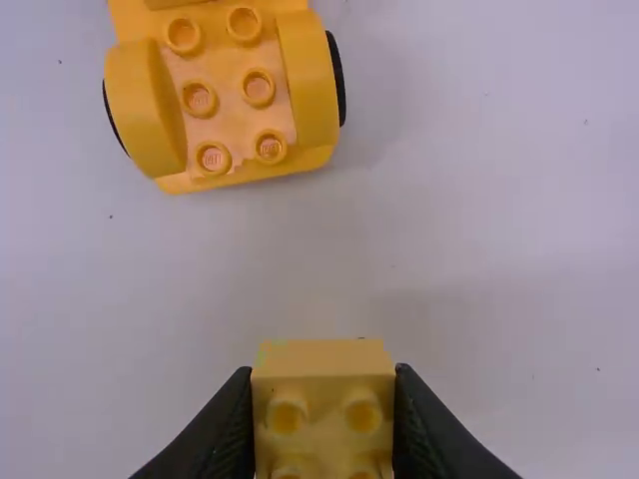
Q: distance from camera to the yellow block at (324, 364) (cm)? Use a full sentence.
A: The yellow block at (324, 364) lies at roughly 9.1 centimetres from the camera.
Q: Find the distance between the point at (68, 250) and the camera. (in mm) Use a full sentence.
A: In this image, the depth of the point at (68, 250) is roughly 128 millimetres.
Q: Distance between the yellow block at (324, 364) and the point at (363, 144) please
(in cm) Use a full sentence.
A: Taking depth into account, the yellow block at (324, 364) and the point at (363, 144) are 7.4 centimetres apart.
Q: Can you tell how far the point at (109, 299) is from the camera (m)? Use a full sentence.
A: The distance from the camera to the point at (109, 299) is 0.132 metres.
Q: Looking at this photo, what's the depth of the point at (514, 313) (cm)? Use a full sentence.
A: The estimated depth of the point at (514, 313) from the camera is 14.3 centimetres.
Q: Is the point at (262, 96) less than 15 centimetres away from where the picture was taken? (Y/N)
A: Y
